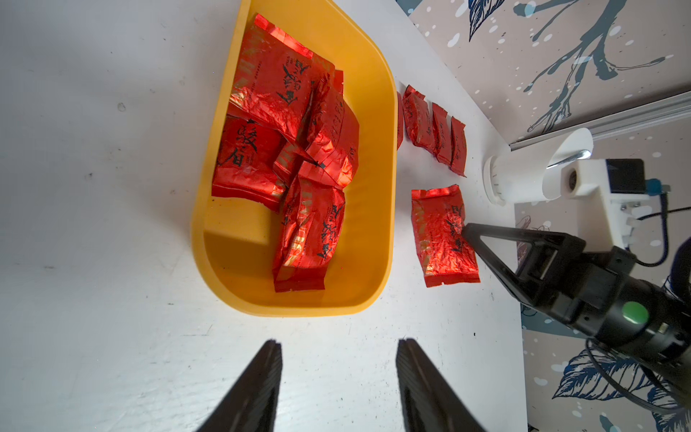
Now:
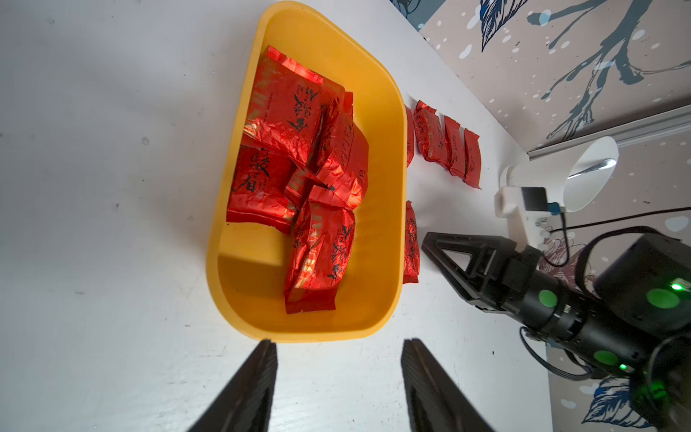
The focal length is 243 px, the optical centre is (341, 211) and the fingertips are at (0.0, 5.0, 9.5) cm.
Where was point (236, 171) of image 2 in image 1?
[221, 144]
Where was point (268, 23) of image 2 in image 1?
out of view
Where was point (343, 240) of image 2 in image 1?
[332, 219]
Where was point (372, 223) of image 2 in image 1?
[361, 203]
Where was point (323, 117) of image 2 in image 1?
[313, 93]
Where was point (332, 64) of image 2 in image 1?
[322, 40]
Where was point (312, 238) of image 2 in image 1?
[301, 215]
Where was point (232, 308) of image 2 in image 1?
[222, 283]
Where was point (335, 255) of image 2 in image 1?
[324, 234]
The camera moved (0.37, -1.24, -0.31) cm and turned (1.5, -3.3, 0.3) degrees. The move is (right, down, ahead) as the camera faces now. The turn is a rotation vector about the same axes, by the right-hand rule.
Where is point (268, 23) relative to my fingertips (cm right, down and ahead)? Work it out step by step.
Same point in image 1: out of view, so can't triangulate
Depth ≈ 18.3 cm
Right of the camera ≈ -5.5 cm
Down from the camera ≈ -13.2 cm
Offset = (right, down, depth) − fingertips = (-5.5, -13.2, 18.3) − (0.0, 5.0, 9.5) = (-5.5, -18.2, 8.8) cm
Would closing now pinch that exact spot? no
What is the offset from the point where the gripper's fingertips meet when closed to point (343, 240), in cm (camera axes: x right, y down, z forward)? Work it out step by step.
Same point in image 1: (332, 219)
Lens distortion: small, but non-square pixels can throw off triangulation
Depth ≈ 22.7 cm
Right of the camera = (x − centre x) × depth / focal length = (343 − 341) × 22.7 / 243 = 0.2 cm
Down from the camera = (y − centre y) × depth / focal length = (240 − 211) × 22.7 / 243 = 2.7 cm
Offset = (right, down, depth) − fingertips = (0.2, 2.7, 22.7) − (0.0, 5.0, 9.5) = (0.2, -2.3, 13.2) cm
Would closing now pinch that exact spot? no
